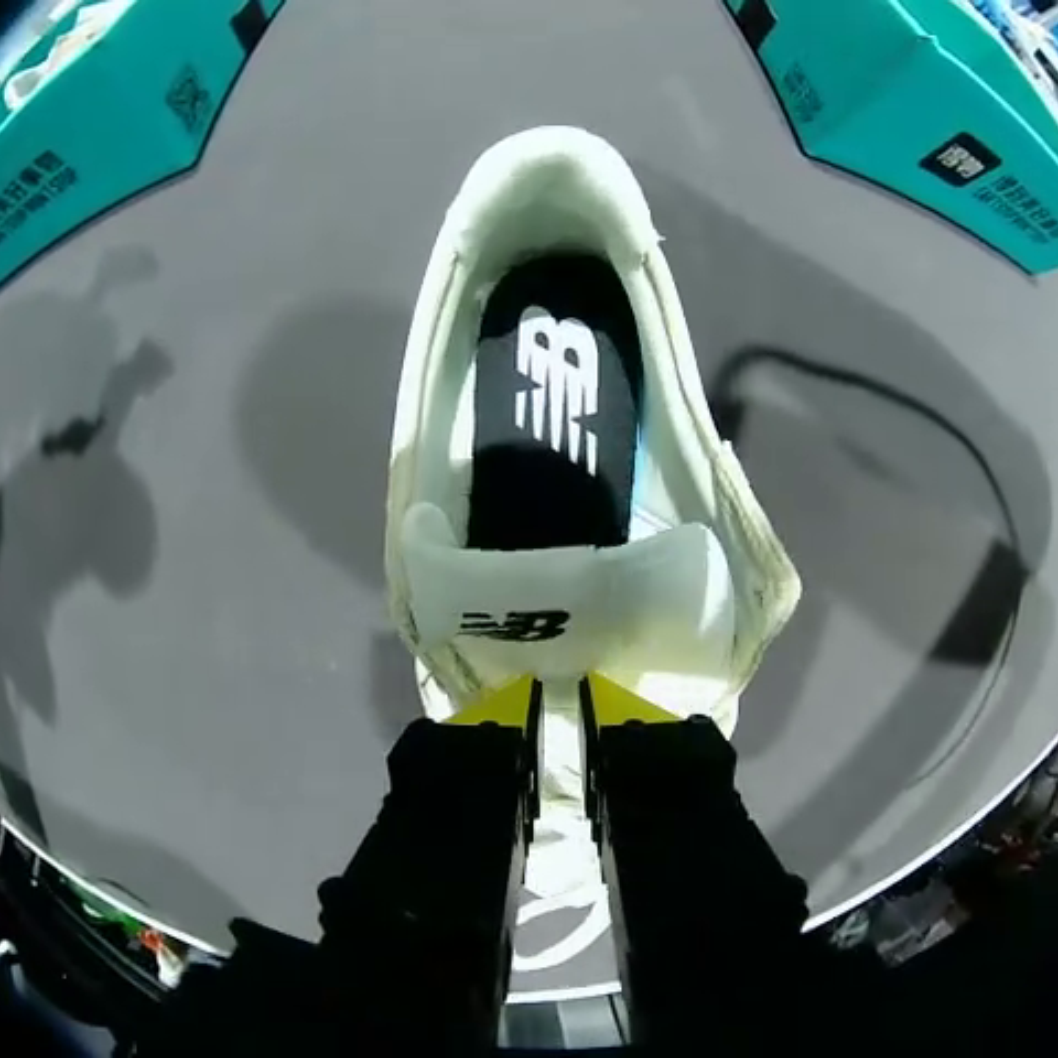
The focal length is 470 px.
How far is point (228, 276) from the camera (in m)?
0.180
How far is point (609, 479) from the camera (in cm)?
16.0
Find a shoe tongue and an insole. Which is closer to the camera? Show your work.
Shoe tongue: at (646, 605), depth: about 10.7 cm
Insole: at (558, 386), depth: about 15.8 cm
Compare the depths: 10.7 < 15.8
Closer: shoe tongue
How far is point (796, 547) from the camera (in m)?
0.220
